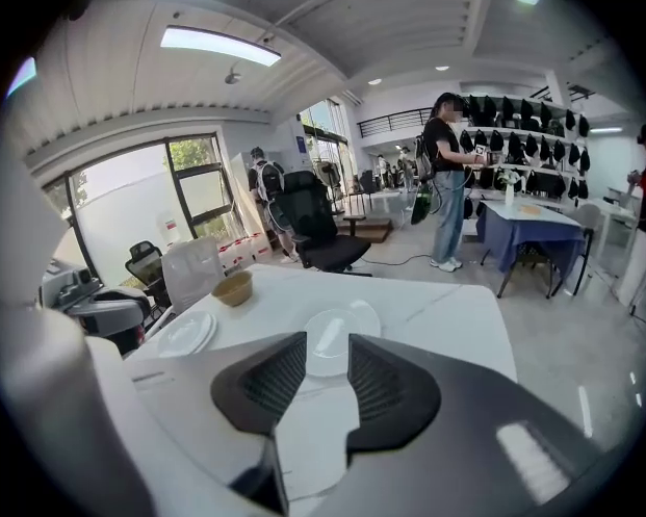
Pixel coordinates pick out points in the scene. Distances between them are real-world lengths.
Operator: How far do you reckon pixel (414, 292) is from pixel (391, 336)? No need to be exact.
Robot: 107 mm
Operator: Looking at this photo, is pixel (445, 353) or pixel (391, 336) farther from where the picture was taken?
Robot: pixel (391, 336)
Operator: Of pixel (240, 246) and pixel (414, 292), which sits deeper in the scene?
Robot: pixel (240, 246)
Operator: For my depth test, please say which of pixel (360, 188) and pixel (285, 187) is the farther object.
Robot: pixel (360, 188)
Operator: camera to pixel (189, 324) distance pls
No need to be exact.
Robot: 318 mm
